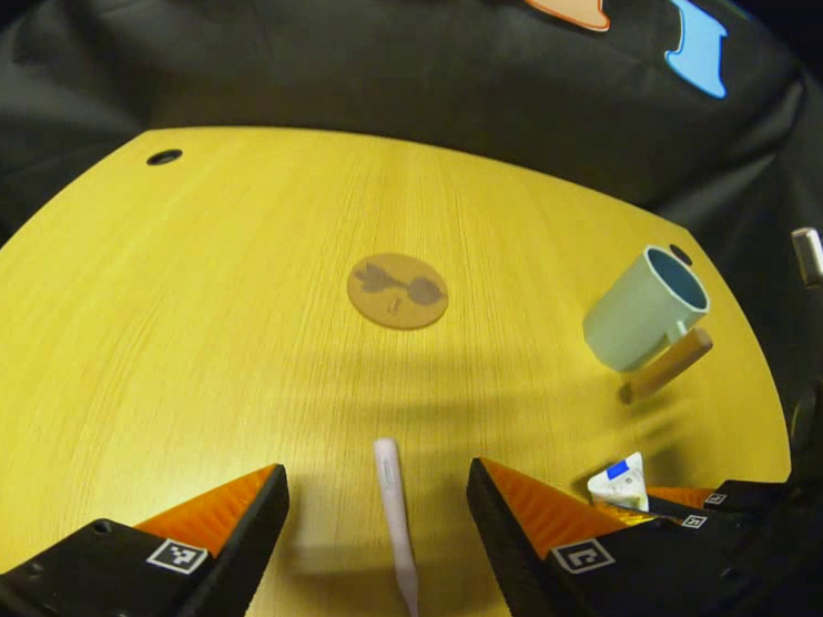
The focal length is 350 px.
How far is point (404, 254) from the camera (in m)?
0.328
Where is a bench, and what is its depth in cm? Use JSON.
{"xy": [135, 340], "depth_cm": 21.8}
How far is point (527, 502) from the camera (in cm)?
10.9
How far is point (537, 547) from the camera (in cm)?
7.7
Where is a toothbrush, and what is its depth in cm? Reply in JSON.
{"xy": [396, 540], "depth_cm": 16.5}
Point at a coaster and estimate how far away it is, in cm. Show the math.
Pixel: (396, 292)
Edges: (347, 291), (447, 291)
Apparent span = 447 - 347 = 100 px
Actual span ≈ 8.6 cm
Distance = focal length × actual span / apparent span = 350 × 8.6 / 100 = 30.1 cm
